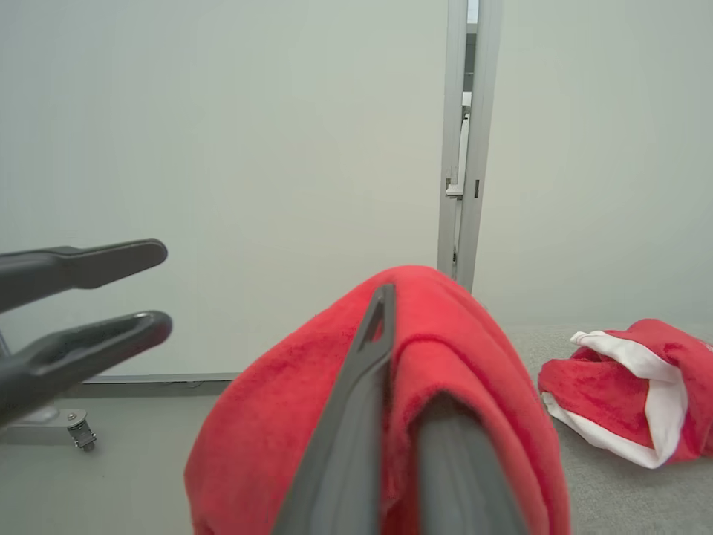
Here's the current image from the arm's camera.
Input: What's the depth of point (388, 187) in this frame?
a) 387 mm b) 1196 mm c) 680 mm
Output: c
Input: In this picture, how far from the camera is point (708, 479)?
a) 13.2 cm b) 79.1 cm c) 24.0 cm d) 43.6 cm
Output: c
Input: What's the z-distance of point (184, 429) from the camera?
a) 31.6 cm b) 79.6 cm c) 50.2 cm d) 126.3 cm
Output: b
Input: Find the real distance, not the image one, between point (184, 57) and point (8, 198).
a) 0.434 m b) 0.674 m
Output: a
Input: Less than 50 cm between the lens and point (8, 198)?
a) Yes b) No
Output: b
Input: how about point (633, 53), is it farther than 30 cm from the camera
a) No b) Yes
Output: b
